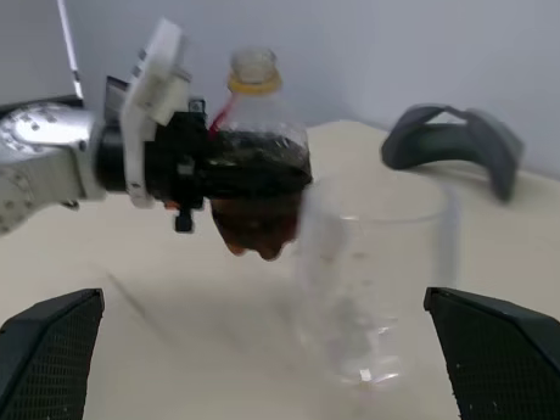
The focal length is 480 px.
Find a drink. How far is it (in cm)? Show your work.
Position in the image: (259, 203)
Opposite edges: (249, 249), (272, 53)
Apparent size = sqrt((272 - 249)**2 + (249 - 53)**2) = 197 px
Real size ~ 12.7 cm
Depth = focal length * real size / apparent size = 480 * 12.7 / 197 = 30.9 cm
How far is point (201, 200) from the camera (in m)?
0.313
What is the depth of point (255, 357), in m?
0.370
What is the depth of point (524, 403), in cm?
7.1
